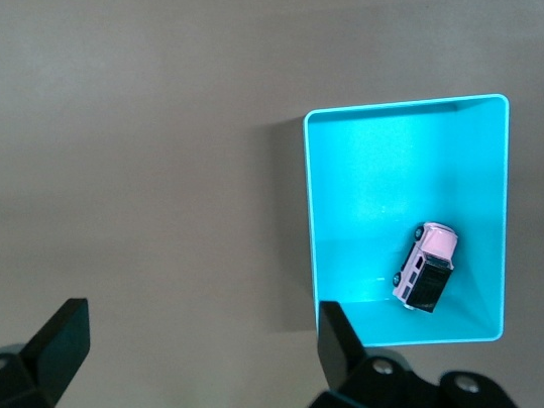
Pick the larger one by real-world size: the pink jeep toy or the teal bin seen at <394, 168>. the teal bin
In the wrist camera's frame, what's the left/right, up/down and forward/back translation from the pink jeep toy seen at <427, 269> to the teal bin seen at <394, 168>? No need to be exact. left: 0.03 m, then up: 0.14 m, then forward: 0.03 m
